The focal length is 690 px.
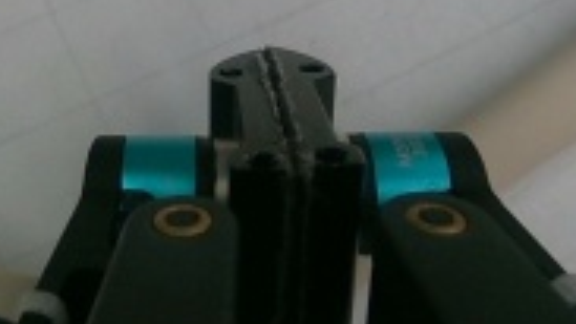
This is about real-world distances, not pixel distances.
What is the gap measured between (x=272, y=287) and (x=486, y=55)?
72mm

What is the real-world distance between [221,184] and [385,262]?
19 millimetres

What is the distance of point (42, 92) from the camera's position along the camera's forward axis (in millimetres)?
114

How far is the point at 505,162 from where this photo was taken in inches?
4.77

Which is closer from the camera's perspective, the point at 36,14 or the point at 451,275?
the point at 451,275

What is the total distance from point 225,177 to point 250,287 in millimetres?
12

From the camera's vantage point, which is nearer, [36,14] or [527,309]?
[527,309]

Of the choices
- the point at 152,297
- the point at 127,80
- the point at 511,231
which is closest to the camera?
the point at 152,297

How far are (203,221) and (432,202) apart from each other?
0.076ft

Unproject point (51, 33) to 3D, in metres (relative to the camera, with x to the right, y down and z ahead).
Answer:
(-0.043, -0.023, 0.118)

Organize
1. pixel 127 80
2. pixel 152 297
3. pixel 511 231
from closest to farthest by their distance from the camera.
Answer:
pixel 152 297
pixel 511 231
pixel 127 80

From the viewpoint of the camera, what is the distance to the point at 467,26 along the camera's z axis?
0.131 meters

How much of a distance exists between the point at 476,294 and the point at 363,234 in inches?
0.80

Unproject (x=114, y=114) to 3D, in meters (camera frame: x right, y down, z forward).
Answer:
(-0.030, -0.008, 0.114)

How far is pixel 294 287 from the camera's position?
0.080 metres

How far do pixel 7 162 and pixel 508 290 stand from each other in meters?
0.081

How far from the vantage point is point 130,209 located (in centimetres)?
7.4

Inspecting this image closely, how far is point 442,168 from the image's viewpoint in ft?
0.255

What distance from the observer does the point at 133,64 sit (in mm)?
118

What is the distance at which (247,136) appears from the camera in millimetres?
78

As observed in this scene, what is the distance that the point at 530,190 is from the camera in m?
0.121

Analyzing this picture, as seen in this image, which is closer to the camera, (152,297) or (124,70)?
(152,297)

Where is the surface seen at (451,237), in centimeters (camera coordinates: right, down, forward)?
(1.5, 0.7, 6.7)
